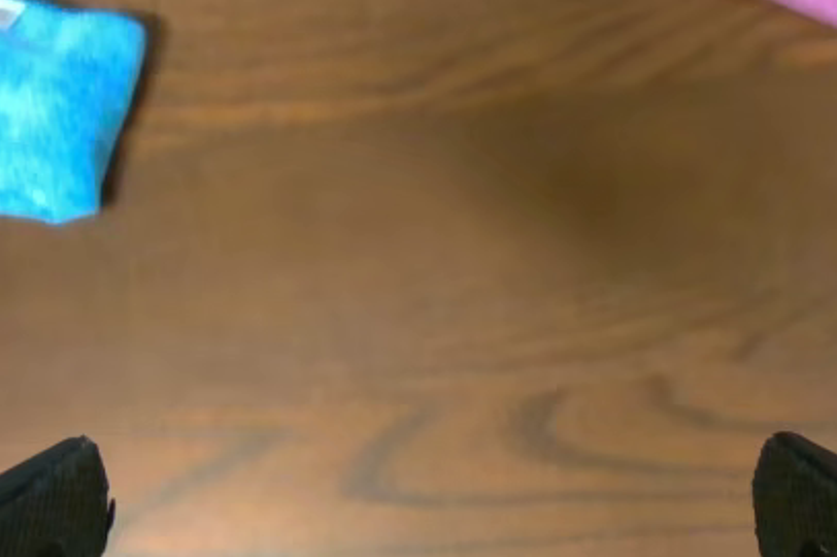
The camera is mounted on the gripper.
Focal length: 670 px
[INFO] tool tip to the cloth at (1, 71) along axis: 30.7 cm
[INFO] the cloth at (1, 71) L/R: Left
